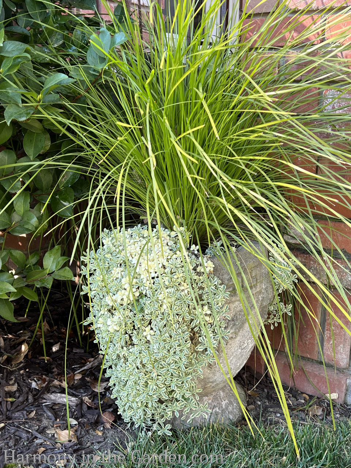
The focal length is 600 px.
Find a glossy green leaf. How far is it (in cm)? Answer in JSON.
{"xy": [55, 82], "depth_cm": 109.6}
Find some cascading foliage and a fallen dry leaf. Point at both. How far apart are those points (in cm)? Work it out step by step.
Cascading foliage: at (153, 321), depth ≈ 116.4 cm
Fallen dry leaf: at (62, 399), depth ≈ 135.9 cm
Gap in the image plane ≈ 29.7 cm
Depth gap = 135.9 - 116.4 = 19.5 cm
Distance = sqrt(gap in the image plane^2 + depth gap^2) = sqrt(29.7^2 + 19.5^2) = 35.5 cm
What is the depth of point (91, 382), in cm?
142.5
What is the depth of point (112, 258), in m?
1.197
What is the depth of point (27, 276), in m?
1.263
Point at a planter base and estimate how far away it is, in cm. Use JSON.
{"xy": [218, 409], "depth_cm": 132.8}
